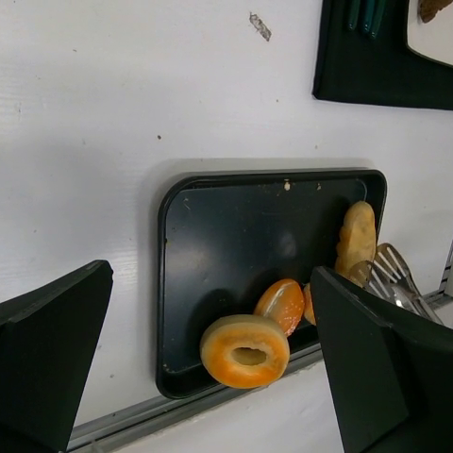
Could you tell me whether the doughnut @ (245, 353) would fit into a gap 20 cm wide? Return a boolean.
true
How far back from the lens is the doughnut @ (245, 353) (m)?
0.404 m
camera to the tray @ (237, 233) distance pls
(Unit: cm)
40.3 cm
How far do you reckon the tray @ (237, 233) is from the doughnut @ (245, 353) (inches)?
5.2 in
